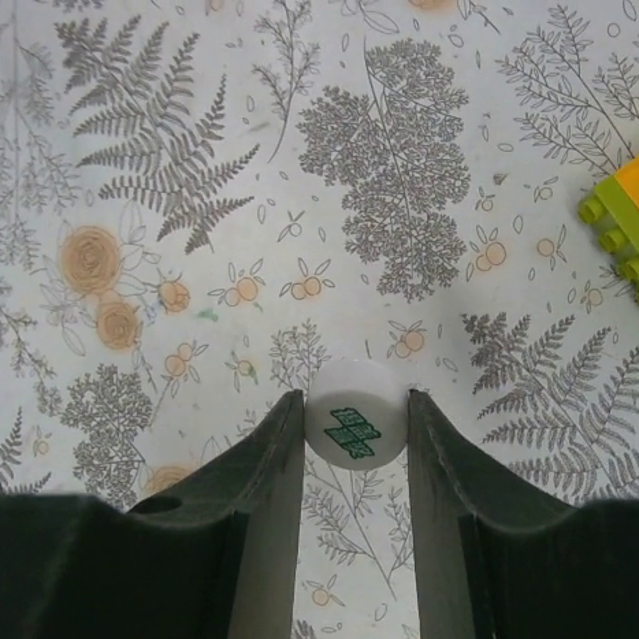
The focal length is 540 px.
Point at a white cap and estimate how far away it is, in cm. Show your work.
Location: (356, 404)
Endpoints: (357, 360), (357, 470)
Span in pixels = 470 - 360 = 110 px
Real span: about 3.0 cm
Distance = focal length * real span / span in pixels = 540 * 3.0 / 110 = 14.7 cm
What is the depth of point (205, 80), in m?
0.292
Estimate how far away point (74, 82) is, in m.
0.307
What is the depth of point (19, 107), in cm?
31.4
